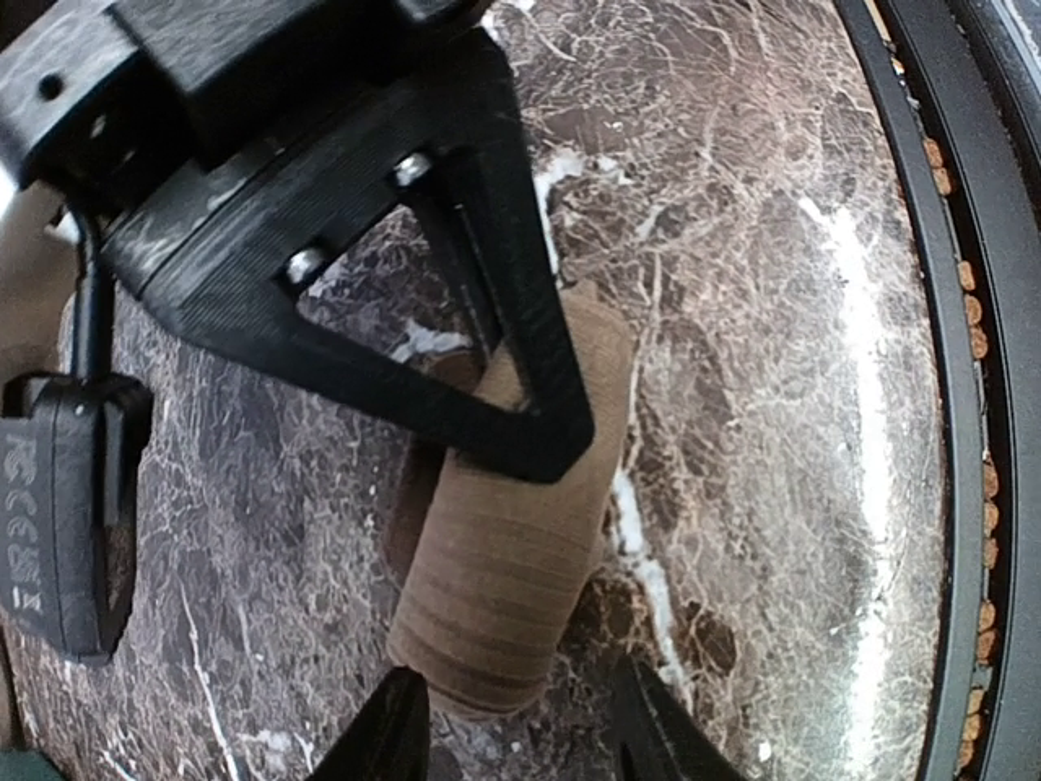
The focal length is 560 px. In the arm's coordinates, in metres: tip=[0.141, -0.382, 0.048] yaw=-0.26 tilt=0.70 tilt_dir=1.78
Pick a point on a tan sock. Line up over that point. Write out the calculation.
Tan sock: pixel (508, 554)
Going straight down, the gripper lands at: (541, 665)
Error right in the picture ~ -0.004 m
Error up in the picture ~ 0.023 m
Picture right, in the arm's axes = (cos(yaw), sin(yaw)) = (cos(-0.26), sin(-0.26)) = (0.966, -0.257)
Picture up, in the arm's axes = (-sin(yaw), cos(yaw)) = (0.257, 0.966)
Move = error right * picture right + error up * picture up = -0.004 * (0.966, -0.257) + 0.023 * (0.257, 0.966) = (0.002, 0.023) m
New position = tip + move = (0.141, -0.382) + (0.002, 0.023) = (0.143, -0.359) m
Length of the move = sqrt(0.002**2 + 0.023**2) = 0.023 m
Lined up before the move (within 0.02 m)? 0.023 >= 0.02, so no
